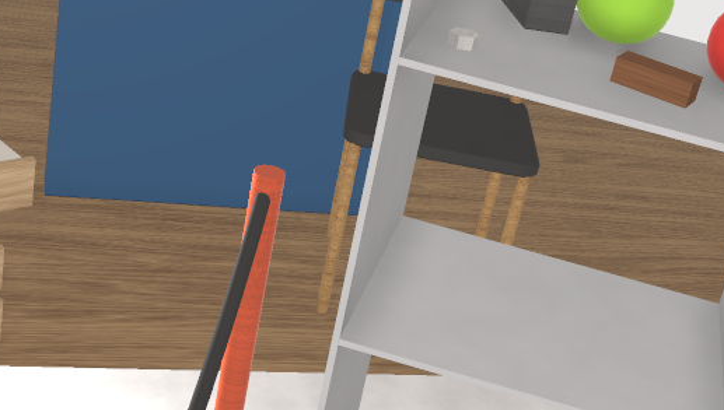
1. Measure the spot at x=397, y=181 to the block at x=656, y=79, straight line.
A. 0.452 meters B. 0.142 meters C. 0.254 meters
C. 0.254 meters
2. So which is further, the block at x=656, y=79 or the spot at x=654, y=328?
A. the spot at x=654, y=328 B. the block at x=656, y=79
A. the spot at x=654, y=328
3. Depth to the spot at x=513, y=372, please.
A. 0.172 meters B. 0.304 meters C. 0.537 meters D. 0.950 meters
D. 0.950 meters
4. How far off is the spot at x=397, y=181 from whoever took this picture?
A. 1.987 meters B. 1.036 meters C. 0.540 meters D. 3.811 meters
B. 1.036 meters
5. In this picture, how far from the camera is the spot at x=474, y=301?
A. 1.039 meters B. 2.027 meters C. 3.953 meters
A. 1.039 meters
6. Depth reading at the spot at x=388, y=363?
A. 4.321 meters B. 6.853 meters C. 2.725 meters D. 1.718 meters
C. 2.725 meters
